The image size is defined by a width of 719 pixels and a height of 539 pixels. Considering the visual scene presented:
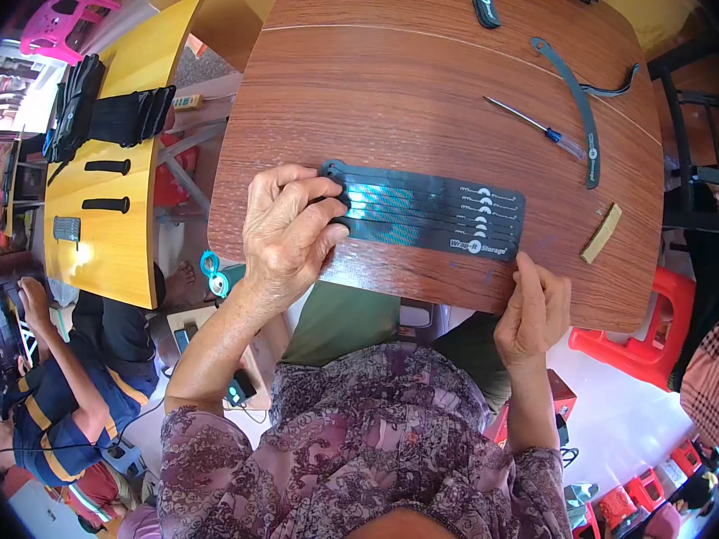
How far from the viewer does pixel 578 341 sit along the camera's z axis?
2.335 ft

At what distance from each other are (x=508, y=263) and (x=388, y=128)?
0.177 m

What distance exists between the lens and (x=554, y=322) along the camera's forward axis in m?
0.199

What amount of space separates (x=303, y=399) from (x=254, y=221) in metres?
0.246

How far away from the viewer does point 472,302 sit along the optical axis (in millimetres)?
258

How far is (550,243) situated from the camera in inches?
9.38

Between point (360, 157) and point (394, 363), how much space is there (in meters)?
0.246

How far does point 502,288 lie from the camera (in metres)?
0.248

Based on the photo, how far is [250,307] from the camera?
0.227 m

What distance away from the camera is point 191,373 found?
0.251 m

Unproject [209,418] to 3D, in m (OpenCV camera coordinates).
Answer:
(-0.159, 0.157, 0.231)

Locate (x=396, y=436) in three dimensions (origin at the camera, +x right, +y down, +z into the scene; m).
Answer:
(0.034, 0.159, 0.227)

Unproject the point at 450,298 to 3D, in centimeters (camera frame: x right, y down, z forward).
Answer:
(8.9, 2.8, 26.2)

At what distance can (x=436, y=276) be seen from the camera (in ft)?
0.851

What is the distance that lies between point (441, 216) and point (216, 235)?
235 millimetres

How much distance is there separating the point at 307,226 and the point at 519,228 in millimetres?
196

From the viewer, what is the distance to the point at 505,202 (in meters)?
0.233

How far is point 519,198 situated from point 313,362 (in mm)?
326
